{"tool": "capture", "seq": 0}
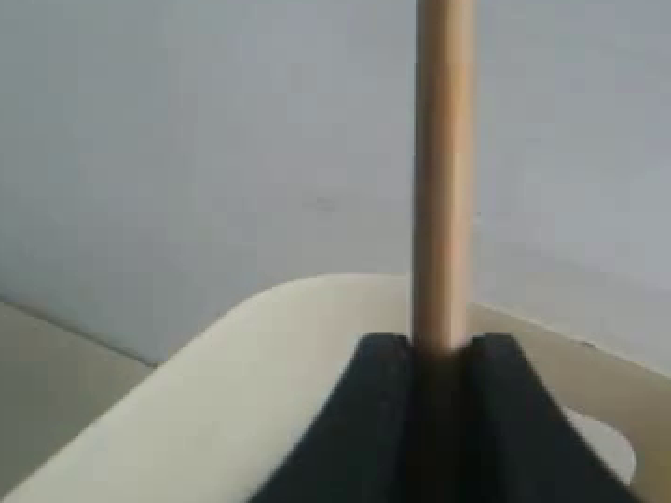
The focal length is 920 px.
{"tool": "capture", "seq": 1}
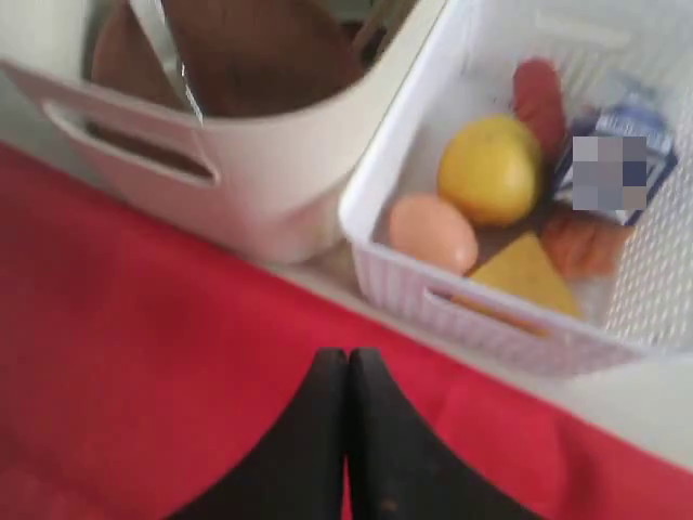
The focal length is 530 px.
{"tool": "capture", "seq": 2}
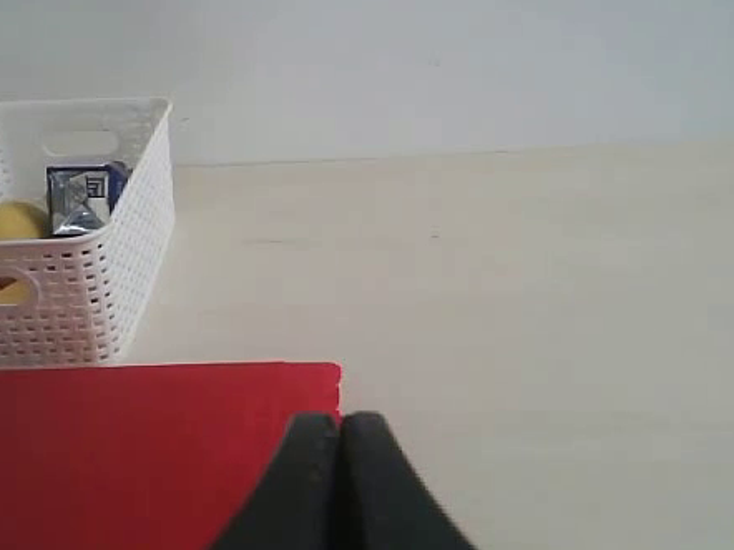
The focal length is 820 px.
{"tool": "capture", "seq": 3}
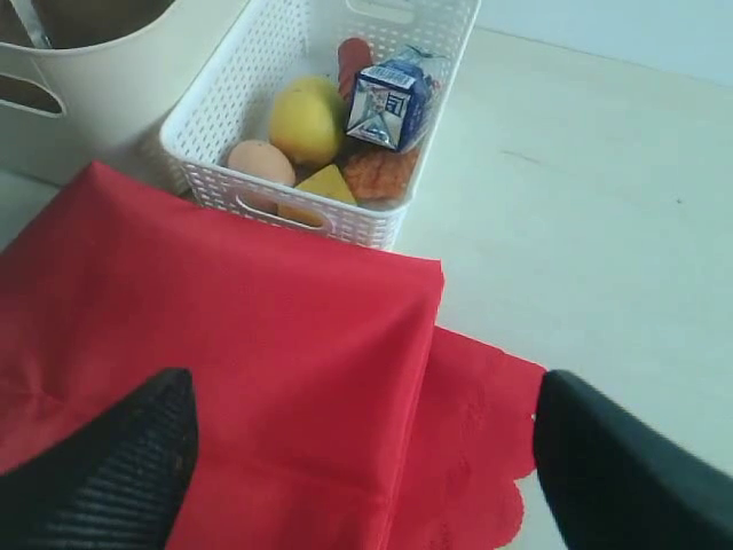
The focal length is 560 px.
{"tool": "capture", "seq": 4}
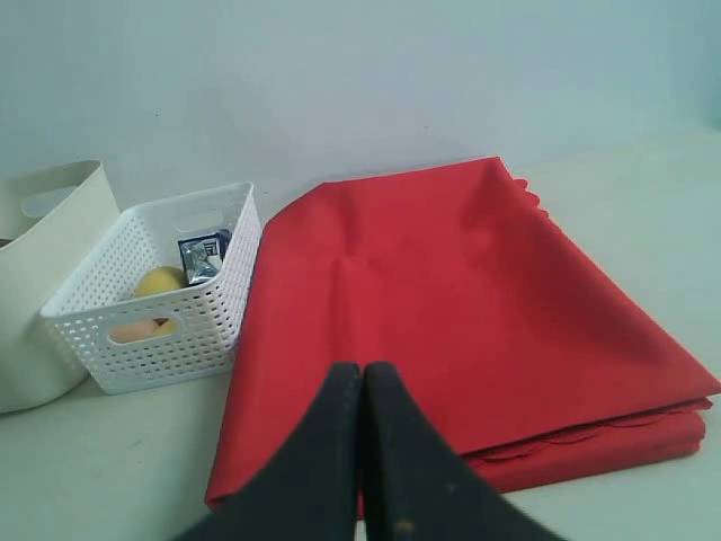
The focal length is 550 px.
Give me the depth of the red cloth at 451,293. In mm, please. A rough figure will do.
471
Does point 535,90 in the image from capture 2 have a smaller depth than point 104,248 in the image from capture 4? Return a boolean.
False
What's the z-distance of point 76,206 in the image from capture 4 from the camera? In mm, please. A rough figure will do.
508
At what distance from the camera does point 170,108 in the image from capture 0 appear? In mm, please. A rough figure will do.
399
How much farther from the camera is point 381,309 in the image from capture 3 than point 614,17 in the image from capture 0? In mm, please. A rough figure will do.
46
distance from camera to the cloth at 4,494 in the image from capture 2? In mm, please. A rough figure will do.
363
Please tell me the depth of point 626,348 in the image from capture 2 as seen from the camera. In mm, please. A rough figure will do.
465
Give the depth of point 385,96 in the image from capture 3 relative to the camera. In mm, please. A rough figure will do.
359
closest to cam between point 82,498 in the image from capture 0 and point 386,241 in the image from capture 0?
point 82,498 in the image from capture 0
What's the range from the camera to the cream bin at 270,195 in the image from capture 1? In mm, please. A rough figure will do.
219
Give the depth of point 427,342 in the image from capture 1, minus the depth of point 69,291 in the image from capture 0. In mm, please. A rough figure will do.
-214
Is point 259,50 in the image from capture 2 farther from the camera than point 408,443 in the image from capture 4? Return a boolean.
True
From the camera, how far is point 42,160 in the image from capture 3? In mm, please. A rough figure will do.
370
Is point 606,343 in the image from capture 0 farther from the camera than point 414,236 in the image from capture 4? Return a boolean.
False
